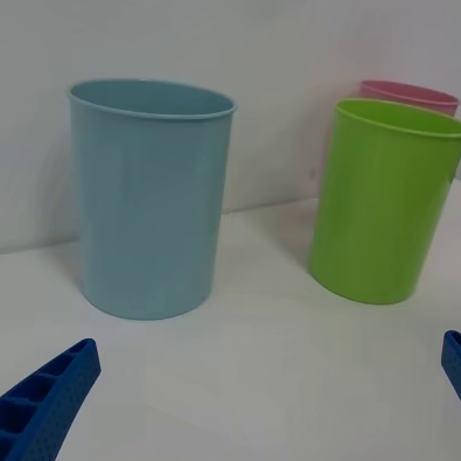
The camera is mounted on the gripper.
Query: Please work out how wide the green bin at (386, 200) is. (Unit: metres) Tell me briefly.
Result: I'd put it at 0.146 m.
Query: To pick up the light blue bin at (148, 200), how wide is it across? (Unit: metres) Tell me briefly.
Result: 0.146 m, roughly.
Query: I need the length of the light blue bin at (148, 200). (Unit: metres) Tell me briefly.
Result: Around 0.268 m, longest side.
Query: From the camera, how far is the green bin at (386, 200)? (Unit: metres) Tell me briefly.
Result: Maybe 0.517 m.
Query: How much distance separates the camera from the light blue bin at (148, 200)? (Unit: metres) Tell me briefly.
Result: 0.429 m.
